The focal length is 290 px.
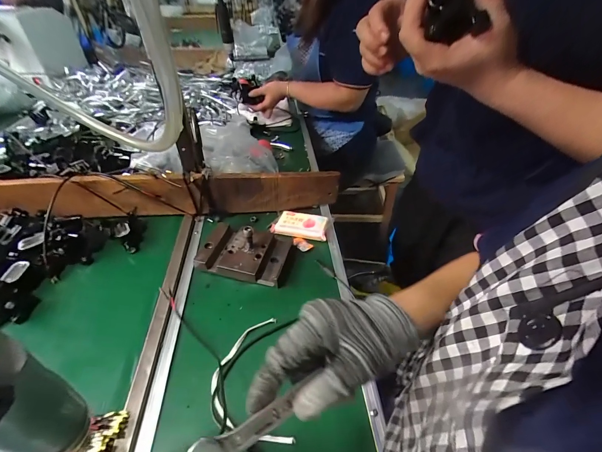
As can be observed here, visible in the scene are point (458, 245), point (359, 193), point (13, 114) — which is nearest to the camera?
point (458, 245)

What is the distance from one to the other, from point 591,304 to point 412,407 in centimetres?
14.7

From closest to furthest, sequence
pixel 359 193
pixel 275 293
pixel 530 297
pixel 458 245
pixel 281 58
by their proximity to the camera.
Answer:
1. pixel 530 297
2. pixel 275 293
3. pixel 458 245
4. pixel 281 58
5. pixel 359 193

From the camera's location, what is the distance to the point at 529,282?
189 millimetres

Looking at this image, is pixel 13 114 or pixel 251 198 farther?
pixel 13 114

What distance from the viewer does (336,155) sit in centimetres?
98.5

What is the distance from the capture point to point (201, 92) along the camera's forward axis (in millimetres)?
1013

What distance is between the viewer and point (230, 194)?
1.881 feet

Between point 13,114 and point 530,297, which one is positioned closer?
point 530,297

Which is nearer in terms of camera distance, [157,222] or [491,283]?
[491,283]

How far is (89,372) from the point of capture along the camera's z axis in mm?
431

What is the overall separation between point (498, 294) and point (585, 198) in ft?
0.26

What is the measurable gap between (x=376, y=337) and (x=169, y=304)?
0.35m

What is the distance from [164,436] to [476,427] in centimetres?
33.4

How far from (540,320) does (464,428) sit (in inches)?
3.11

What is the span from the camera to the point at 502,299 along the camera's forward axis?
0.20 meters

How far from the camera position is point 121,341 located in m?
0.48

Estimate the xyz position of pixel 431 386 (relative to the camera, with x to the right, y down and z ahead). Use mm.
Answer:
(102, 125, 228)

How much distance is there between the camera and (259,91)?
851 millimetres

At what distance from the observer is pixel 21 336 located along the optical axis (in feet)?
1.34

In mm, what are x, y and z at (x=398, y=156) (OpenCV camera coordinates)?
(406, -290, 1220)

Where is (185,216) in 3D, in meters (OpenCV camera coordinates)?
(-0.229, -0.018, 0.577)

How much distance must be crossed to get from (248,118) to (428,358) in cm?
89.6
